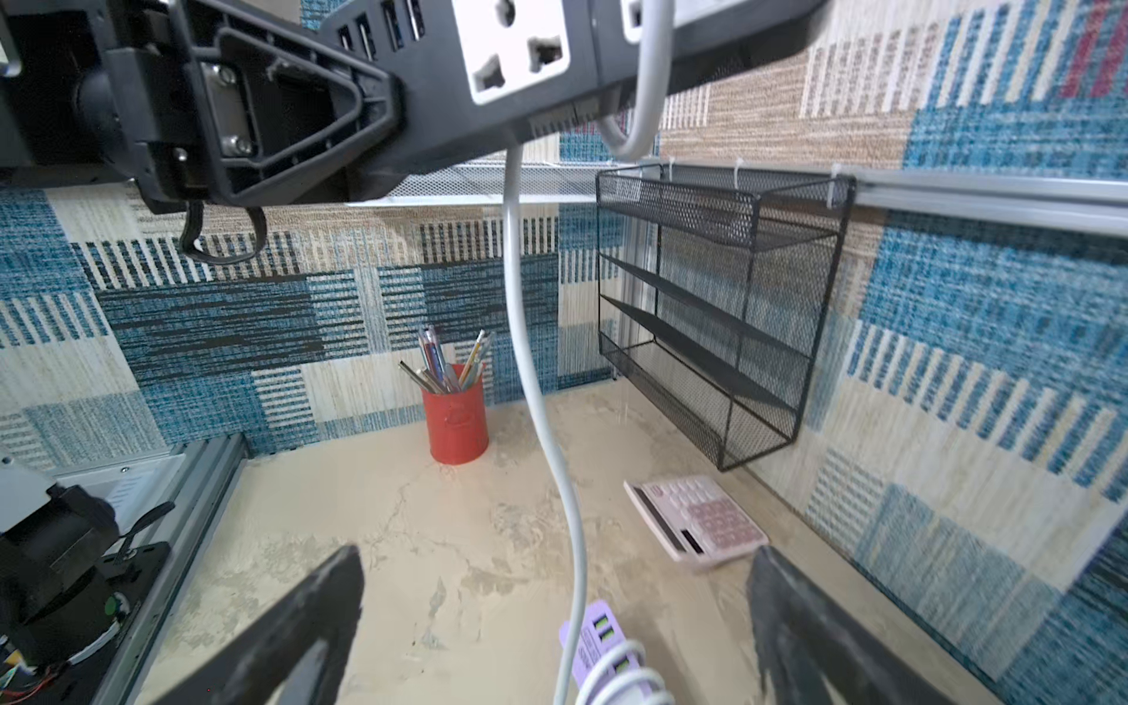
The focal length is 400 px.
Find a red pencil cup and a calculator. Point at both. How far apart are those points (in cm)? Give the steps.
Red pencil cup: at (456, 412), depth ≈ 57.4 cm
Calculator: at (702, 527), depth ≈ 47.5 cm
Offset across the image ≈ 34.0 cm
Depth offset = 57.4 - 47.5 = 9.9 cm
Straight-line distance = √(offset across the image² + depth offset²) = √(34.0² + 9.9²) = 35.4 cm
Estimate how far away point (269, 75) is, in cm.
13.8
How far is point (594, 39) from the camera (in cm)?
10.1
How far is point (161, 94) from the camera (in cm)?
13.4
